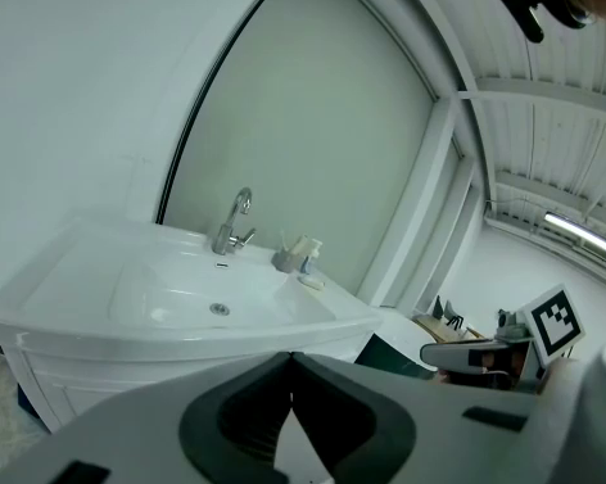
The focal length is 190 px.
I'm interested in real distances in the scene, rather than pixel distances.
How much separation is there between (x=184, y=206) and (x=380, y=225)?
56.16 inches

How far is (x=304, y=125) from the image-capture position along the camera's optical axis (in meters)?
0.923

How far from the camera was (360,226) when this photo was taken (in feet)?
4.684

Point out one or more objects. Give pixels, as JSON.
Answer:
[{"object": "cabinet", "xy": [66, 375]}]

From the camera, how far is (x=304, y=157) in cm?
98.4

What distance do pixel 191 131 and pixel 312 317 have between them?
86.1 cm

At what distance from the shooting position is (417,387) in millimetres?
62

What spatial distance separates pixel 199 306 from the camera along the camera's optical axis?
1.790ft

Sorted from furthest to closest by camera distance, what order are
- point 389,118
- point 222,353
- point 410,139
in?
point 410,139, point 389,118, point 222,353

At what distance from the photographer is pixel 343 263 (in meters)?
1.459

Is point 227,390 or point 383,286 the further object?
point 383,286

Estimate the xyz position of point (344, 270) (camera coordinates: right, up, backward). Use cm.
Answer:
(33.0, -21.9, -149.9)

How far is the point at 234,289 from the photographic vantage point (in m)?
0.663

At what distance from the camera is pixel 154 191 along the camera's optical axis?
1.778 ft

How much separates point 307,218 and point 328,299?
54.0 cm

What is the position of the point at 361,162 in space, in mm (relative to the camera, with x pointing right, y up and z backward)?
(384, 524, -1221)

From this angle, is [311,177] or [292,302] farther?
[311,177]

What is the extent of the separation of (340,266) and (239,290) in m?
0.937
